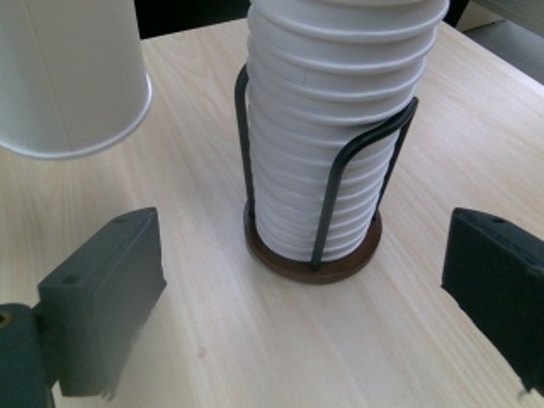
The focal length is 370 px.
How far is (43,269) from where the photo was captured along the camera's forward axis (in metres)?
0.27

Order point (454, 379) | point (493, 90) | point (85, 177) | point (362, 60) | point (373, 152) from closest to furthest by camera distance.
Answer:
1. point (362, 60)
2. point (373, 152)
3. point (454, 379)
4. point (85, 177)
5. point (493, 90)

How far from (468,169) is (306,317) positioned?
0.686ft

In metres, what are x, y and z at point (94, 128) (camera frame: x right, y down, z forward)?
(-0.078, -0.033, 0.160)

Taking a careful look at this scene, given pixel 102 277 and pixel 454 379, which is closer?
pixel 102 277

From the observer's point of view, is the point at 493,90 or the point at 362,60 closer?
the point at 362,60

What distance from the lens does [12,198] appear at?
31.8 centimetres

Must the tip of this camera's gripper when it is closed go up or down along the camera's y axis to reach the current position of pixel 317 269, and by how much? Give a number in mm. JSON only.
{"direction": "down", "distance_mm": 39}

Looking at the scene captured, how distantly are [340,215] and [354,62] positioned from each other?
0.10 meters

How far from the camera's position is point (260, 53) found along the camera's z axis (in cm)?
16.5

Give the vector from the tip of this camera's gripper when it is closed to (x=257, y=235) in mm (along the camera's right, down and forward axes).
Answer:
(-19, 17, 164)

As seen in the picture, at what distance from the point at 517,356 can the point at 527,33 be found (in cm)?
219.6

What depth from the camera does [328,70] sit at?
0.491 ft

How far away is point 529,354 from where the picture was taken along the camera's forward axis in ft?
0.23

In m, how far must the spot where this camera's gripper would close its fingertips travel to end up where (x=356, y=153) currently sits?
0.07

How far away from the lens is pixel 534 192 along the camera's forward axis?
0.32 metres

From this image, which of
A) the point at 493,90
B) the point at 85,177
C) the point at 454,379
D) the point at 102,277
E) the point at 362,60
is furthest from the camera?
the point at 493,90

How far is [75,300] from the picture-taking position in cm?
6.3

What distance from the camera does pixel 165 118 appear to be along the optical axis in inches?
15.11

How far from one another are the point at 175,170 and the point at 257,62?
187 mm

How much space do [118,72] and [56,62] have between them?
26 millimetres

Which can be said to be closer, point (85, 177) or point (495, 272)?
point (495, 272)

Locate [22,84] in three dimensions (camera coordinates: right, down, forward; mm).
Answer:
(-93, -45, 136)

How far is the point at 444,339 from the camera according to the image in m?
0.24

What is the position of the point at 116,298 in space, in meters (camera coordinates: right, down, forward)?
(-0.030, 0.018, 0.071)

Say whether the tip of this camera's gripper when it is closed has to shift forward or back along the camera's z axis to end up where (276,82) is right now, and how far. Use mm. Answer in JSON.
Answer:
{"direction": "forward", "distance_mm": 54}

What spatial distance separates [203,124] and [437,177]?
0.23 metres
